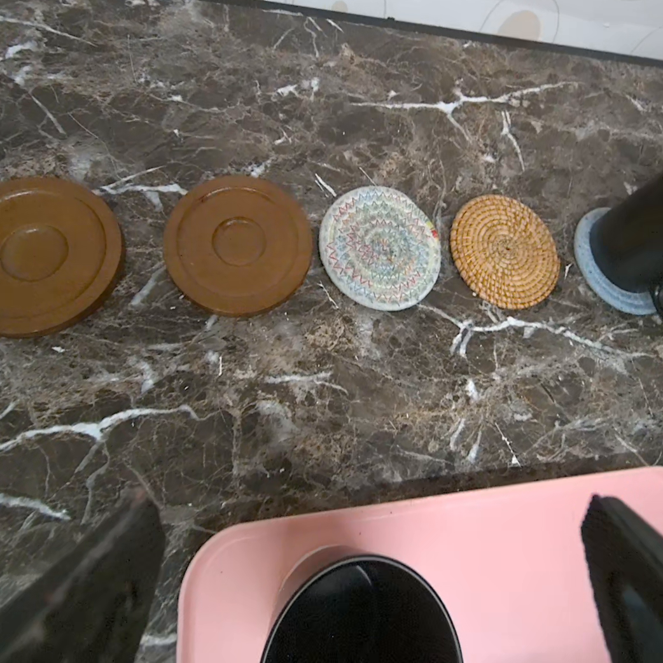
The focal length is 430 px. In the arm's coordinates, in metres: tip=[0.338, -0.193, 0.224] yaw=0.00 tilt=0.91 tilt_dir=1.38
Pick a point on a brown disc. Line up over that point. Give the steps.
Brown disc: pixel (27, 256)
Where the gripper would land: (294, 503)
Gap right in the picture ~ -0.191 m
Gap up in the picture ~ 0.146 m
Picture right, in the arm's axes = (cos(yaw), sin(yaw)) = (cos(0.00), sin(0.00)) = (1.000, 0.000)
Picture up, in the arm's axes = (-sin(yaw), cos(yaw)) = (0.000, 1.000)
Move = gap right * picture right + gap up * picture up = -0.191 * (1.000, 0.000) + 0.146 * (0.000, 1.000) = (-0.191, 0.146) m
Goal = tip + move = (0.338, -0.193) + (-0.191, 0.146) = (0.147, -0.047) m
Length of the move = sqrt((-0.191)**2 + 0.146**2) = 0.240 m
Lined up before the move (within 0.02 m)? 0.240 >= 0.02, so no
